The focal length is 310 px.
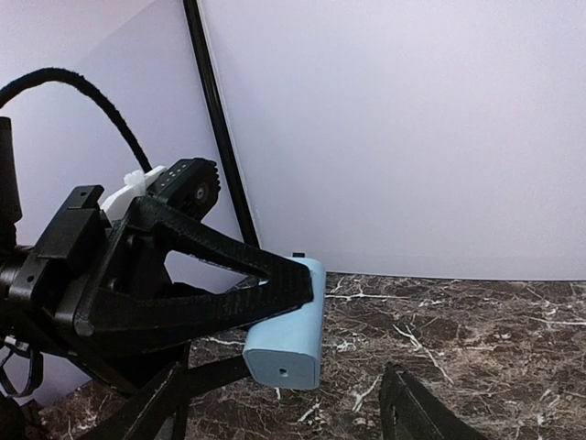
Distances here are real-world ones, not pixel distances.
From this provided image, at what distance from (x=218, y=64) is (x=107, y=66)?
1.034ft

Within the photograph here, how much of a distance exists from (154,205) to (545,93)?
2.000 ft

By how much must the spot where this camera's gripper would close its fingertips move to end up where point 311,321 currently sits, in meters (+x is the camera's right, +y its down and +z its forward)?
(0.009, -0.016, 0.014)

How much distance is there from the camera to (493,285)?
1.661ft

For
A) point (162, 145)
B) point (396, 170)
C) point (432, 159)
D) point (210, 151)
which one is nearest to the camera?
point (432, 159)

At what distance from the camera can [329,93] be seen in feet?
2.12

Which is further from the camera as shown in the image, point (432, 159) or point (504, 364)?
point (432, 159)

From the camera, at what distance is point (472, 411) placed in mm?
281

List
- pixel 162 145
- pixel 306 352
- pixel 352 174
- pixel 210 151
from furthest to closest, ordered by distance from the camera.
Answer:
pixel 210 151 > pixel 162 145 > pixel 352 174 > pixel 306 352

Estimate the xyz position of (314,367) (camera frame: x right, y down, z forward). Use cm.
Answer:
(1.1, 5.1, 10.2)

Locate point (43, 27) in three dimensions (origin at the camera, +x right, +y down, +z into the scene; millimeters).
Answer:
(-537, -430, 463)

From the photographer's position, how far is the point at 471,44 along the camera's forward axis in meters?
0.43

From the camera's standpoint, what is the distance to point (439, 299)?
1.724 ft

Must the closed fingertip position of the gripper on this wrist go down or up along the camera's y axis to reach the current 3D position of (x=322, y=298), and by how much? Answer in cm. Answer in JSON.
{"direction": "up", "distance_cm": 2.2}

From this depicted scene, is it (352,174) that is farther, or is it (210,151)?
(210,151)

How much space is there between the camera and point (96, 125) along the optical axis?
596 millimetres

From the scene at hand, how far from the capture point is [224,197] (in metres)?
0.89

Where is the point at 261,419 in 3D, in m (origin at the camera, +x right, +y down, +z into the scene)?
(-0.031, 0.268, 0.367)

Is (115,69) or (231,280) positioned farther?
(231,280)

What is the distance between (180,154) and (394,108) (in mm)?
536

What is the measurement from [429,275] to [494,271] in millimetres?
149

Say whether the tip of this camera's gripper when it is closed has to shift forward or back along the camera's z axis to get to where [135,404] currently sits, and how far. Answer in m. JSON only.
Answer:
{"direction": "back", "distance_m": 0.029}

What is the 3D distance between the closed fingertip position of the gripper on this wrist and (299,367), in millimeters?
11

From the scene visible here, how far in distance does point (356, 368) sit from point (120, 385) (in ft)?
1.26

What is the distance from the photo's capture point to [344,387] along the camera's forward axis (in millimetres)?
394

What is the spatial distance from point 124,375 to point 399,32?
0.65 m

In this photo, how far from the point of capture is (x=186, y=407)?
90 mm
